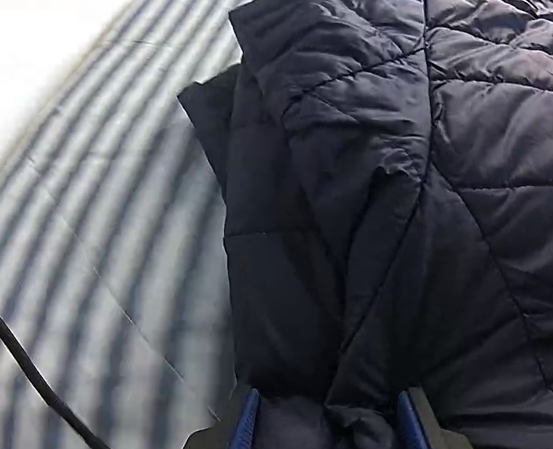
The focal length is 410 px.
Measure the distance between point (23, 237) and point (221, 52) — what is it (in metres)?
0.214

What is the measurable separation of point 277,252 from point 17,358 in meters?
0.135

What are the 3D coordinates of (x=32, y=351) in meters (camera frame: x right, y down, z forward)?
(-0.118, 0.054, 0.163)

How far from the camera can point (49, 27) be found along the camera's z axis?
0.238 m

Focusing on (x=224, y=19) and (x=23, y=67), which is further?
(x=224, y=19)

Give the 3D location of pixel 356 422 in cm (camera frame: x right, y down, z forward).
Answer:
(2.1, 5.2, 9.8)

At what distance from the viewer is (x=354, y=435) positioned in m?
0.095

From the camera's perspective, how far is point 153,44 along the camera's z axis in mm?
341

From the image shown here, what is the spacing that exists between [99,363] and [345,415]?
0.372 ft

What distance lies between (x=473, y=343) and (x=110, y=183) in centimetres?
20.4

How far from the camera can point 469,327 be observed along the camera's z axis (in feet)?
0.344

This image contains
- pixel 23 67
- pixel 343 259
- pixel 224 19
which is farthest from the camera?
pixel 224 19

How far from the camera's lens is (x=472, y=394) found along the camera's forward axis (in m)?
0.099

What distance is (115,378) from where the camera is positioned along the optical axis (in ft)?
0.510

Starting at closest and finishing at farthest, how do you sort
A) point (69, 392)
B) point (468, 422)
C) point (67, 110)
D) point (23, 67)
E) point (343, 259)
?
point (468, 422), point (343, 259), point (69, 392), point (23, 67), point (67, 110)

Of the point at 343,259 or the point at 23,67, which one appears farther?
the point at 23,67

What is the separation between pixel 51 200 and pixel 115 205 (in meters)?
0.047

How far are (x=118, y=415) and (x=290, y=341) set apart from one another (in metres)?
0.084

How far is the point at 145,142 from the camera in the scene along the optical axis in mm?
248

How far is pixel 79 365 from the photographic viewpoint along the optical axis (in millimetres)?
159

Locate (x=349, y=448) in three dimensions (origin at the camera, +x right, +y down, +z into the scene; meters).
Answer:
(0.018, 0.058, 0.095)

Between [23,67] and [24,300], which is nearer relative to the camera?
[24,300]

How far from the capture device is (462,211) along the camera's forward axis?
0.368 ft
